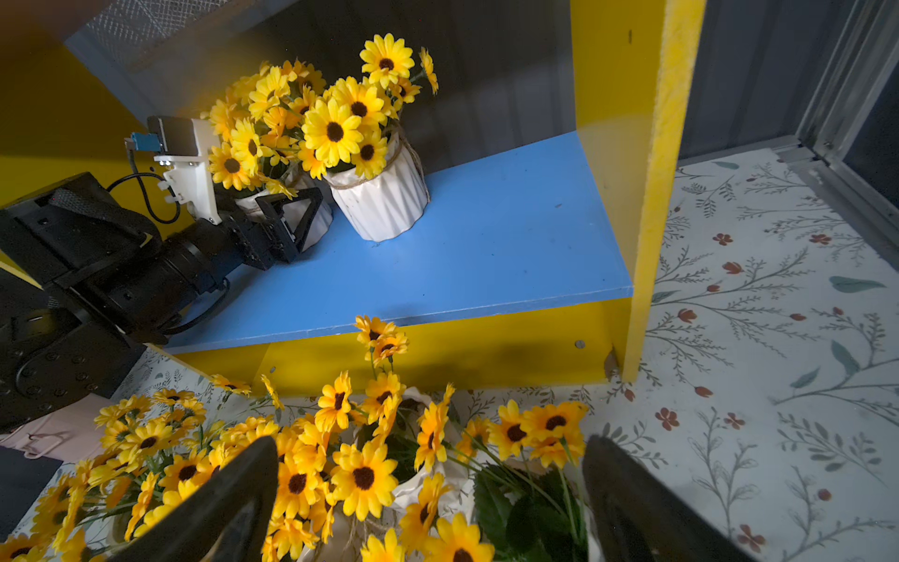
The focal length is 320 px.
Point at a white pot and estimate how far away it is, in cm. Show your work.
Pixel: (382, 205)
Opposite edges: (346, 216), (418, 170)
Apparent size = √((418 − 346)² + (216 − 170)²) = 85 px
Actual size ≈ 8.6 cm
Depth = focal length × actual size / apparent size = 320 × 8.6 / 85 = 32.4 cm
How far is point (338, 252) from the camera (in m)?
0.36
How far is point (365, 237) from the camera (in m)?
0.34
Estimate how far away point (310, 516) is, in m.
0.22
